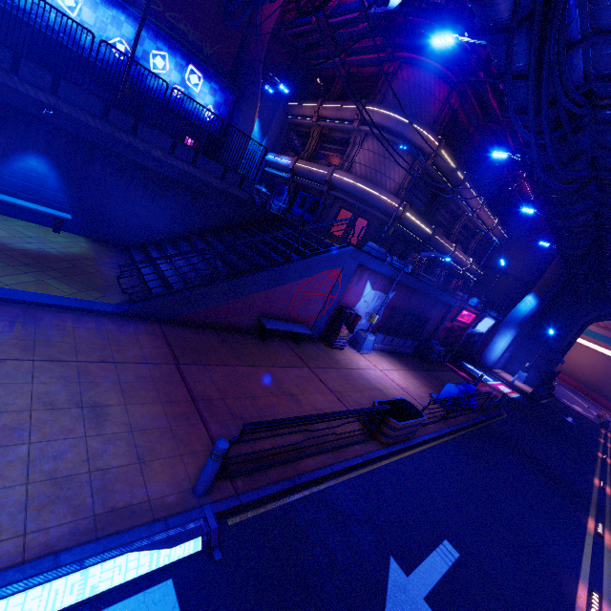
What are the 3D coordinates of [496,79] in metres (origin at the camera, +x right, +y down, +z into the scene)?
(5.10, -6.02, 8.14)

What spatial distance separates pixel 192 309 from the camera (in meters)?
10.0

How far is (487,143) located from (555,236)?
38.3ft

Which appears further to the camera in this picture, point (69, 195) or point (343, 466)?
point (69, 195)

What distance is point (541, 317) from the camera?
108 ft

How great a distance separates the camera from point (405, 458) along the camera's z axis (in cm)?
921

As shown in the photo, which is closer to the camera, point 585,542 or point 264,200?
point 585,542

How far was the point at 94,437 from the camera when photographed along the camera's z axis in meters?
5.12

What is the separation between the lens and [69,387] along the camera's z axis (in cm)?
580

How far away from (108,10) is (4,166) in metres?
10.1

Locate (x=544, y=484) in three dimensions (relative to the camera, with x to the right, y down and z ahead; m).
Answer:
(9.47, 7.09, 12.10)

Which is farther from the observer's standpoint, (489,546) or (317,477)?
(489,546)

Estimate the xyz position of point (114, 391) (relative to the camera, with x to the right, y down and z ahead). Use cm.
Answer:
(-388, 175, 619)

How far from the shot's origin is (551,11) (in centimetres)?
603

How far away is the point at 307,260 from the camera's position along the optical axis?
11.9 m

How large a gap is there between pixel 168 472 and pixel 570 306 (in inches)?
1555

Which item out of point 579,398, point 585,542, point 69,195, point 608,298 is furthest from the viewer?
point 579,398

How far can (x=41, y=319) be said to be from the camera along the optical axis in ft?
23.5

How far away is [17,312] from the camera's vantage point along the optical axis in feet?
23.0

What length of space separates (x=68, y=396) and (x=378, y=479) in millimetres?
7134

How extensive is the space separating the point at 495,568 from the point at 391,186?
20905 mm

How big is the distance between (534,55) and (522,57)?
103 cm

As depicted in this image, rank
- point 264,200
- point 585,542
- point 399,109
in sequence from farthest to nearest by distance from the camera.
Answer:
point 399,109 → point 264,200 → point 585,542
